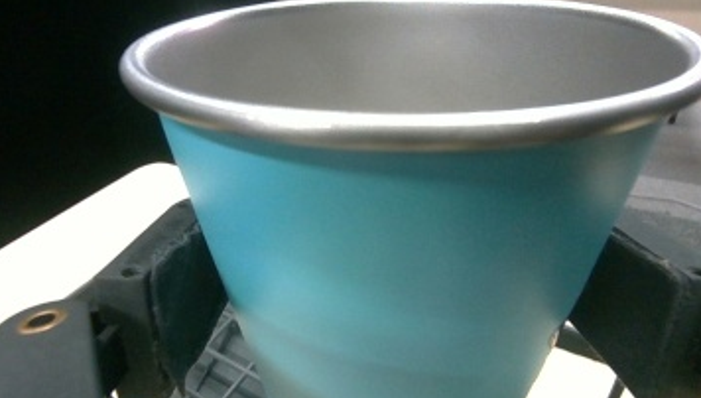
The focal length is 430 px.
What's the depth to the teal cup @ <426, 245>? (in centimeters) 4.9 cm.
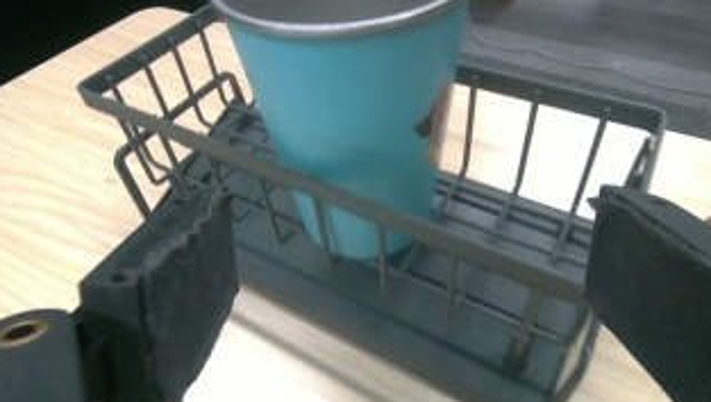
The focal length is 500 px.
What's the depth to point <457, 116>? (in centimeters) 35.1 cm.
